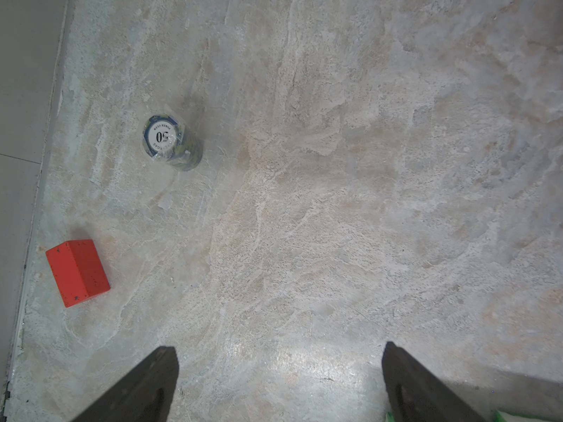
### how big is the red block lengthwise
[cm] Roughly is fine.
I'd put the red block at 6 centimeters.

### How far is the red block from me, looking through this camera in cm? Roughly is fine.
Depth: 23 centimeters.

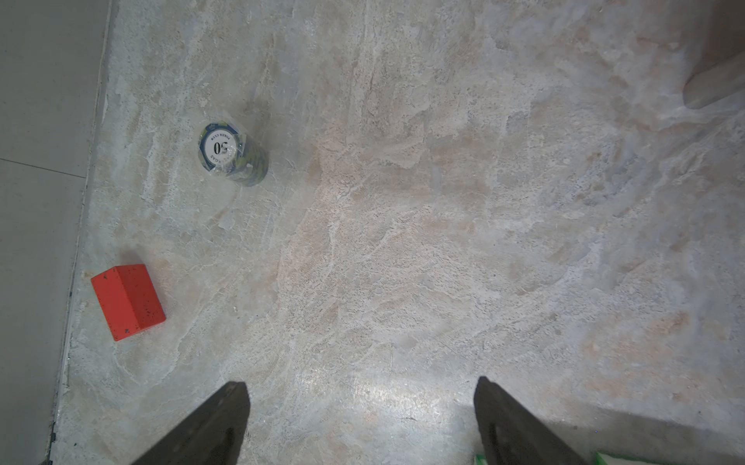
### How far is the red block from me, looking through this camera in cm? Roughly is fine.
Depth: 23 centimeters.

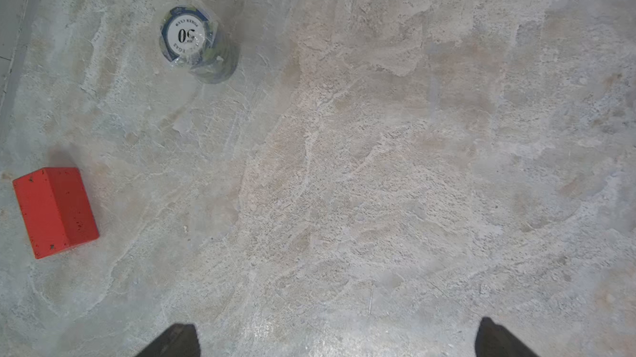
### How far is the red block from me, looking through this camera in cm? Roughly is fine.
Depth: 23 centimeters.

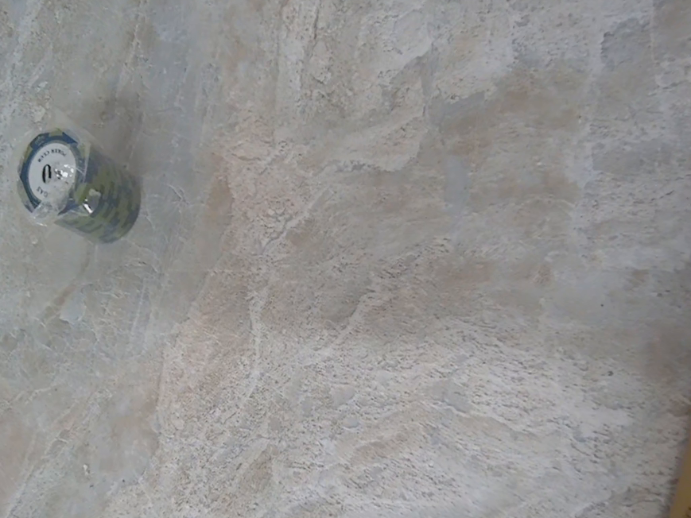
### How far is the camouflage-patterned roll from me, looking through this camera in cm? Roughly is fine.
Depth: 23 centimeters.

